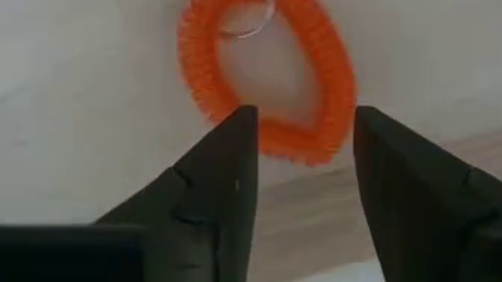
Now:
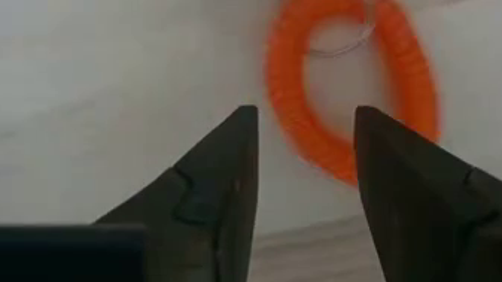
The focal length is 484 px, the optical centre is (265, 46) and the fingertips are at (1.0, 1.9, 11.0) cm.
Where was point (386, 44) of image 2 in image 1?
[296, 22]
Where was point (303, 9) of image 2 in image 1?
out of view
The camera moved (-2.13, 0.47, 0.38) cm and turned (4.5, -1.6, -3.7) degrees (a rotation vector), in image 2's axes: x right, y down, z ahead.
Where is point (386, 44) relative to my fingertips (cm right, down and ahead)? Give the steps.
Same point in image 1: (296, 22)
Lens distortion: small
Without the rotation = (296, 22) rotated by (-4.5, 1.6, 3.7) degrees = (310, 62)
Disparity in x = 310 - 386 = -76 px
Pixels from centre = 310 - 265 = 45 px
Depth = (focal length × move right - pixels from centre × move ahead) / disparity = (484 × (-2.13) - 45 × 0.38) / (-76) = (-1030.92 - 17.1) / (-76) = -1048.02 / (-76) = 13.8 cm
Right of the camera = (x - centre x) × depth / focal length = (386 - 265) × 13.8 / 484 = 3.5 cm
Down from the camera = (y - centre y) × depth / focal length = (44 - 46) × 13.8 / 484 = -0.1 cm
Offset = (right, down, depth) - fingertips = (3.5, -0.1, 13.8) - (1.0, 1.9, 11.0) = (2.5, -2.0, 2.8) cm
Between the fingers? no
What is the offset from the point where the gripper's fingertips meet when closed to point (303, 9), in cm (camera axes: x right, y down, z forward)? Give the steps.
Same point in image 1: out of view, so can't triangulate
Estimated depth ≈ 13.2 cm
Right of the camera = (x - centre x) × depth / focal length = (303 - 265) × 13.2 / 484 = 1.0 cm
Down from the camera = (y - centre y) × depth / focal length = (9 - 46) × 13.2 / 484 = -1.0 cm
Offset = (right, down, depth) - fingertips = (1.0, -1.0, 13.2) - (1.0, 1.9, 11.0) = (0.0, -2.9, 2.2) cm
Between the fingers? no
